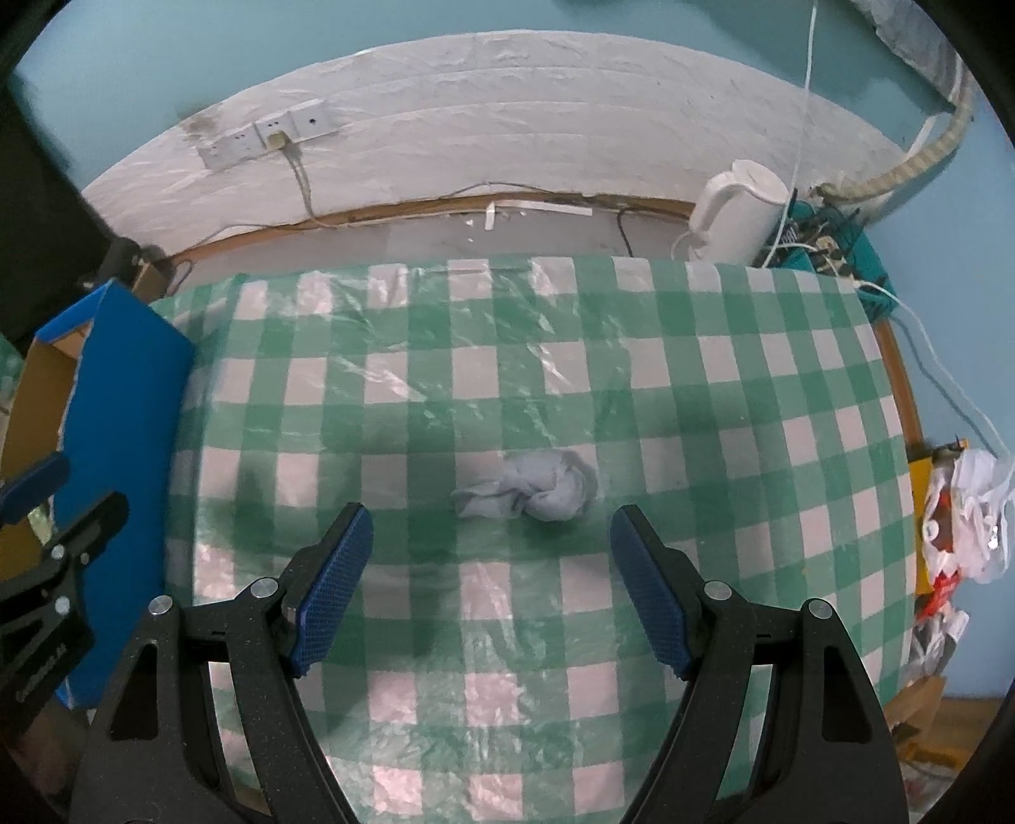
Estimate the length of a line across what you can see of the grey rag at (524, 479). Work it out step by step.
Real size ≈ 3.3 cm
Opposite edges: (524, 452), (524, 512)
Apparent size = 512 - 452 = 60 px
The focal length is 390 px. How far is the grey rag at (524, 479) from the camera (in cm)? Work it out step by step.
Depth = focal length · real size / apparent size = 390 · 3.3 / 60 = 21.4 cm
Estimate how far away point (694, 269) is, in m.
0.253
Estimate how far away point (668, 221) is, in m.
0.747
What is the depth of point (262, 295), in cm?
26.2
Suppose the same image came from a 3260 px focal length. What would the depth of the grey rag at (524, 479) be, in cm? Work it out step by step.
Depth = focal length · real size / apparent size = 3260 · 3.3 / 60 = 179.3 cm
